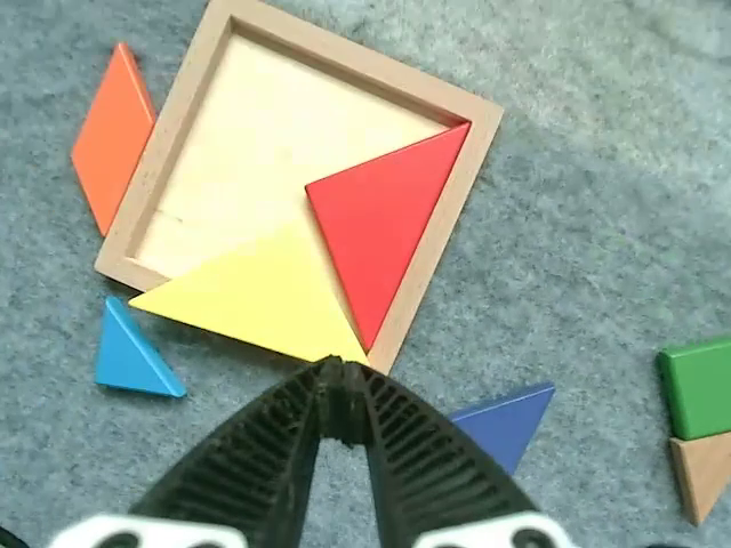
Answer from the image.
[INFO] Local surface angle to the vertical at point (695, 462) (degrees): 88
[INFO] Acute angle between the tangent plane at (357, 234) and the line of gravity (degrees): 89
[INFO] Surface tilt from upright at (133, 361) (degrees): 89
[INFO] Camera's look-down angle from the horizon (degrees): 89
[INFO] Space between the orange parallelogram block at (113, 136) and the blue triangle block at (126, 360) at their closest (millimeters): 24
